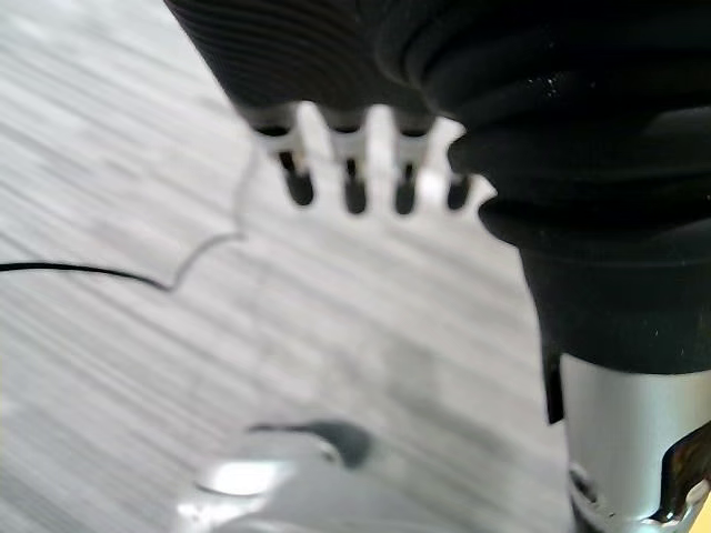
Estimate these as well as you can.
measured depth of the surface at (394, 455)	51.8cm.
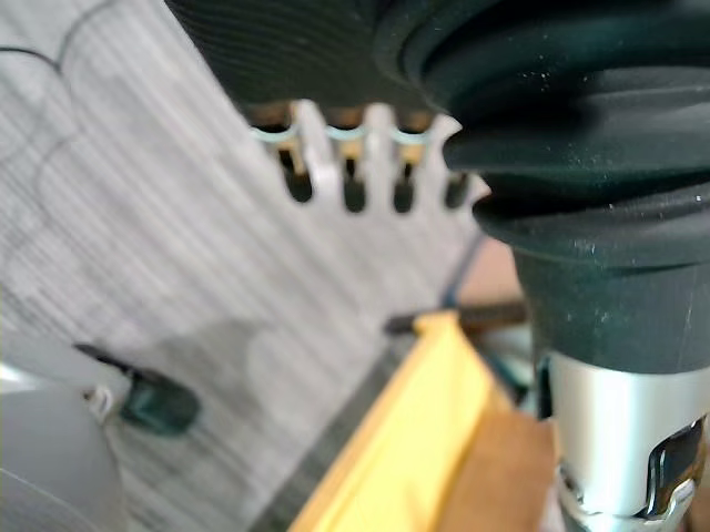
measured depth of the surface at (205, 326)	54.0cm.
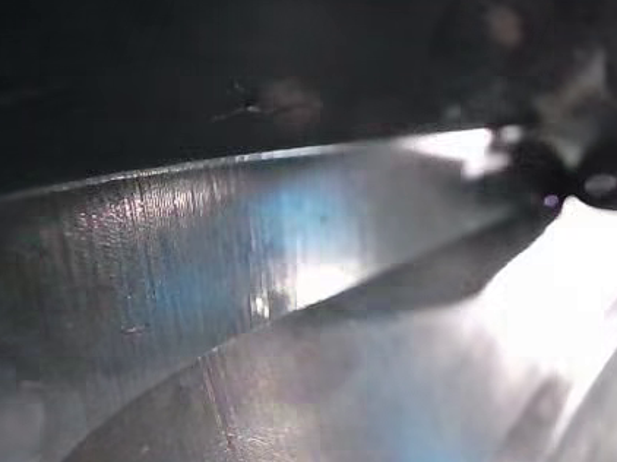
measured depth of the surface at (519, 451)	8.6cm.
